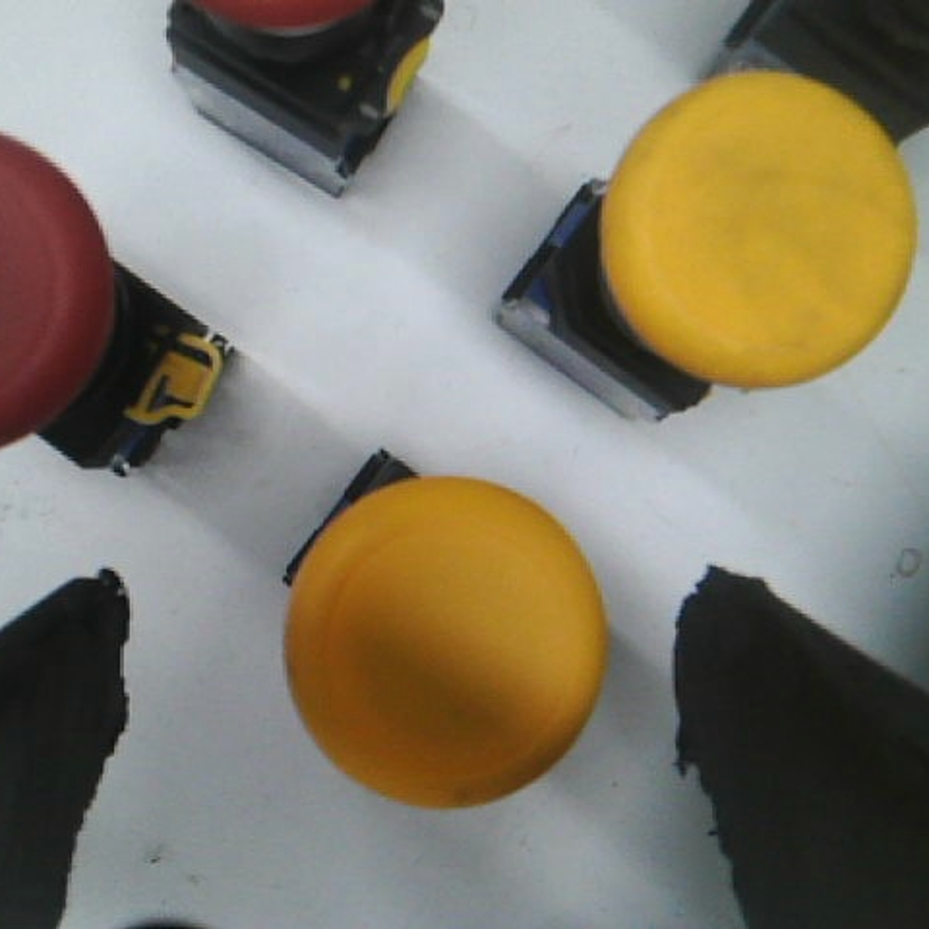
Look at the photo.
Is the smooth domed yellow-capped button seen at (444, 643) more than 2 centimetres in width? yes
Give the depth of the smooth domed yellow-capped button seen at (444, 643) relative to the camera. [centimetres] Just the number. 10.9
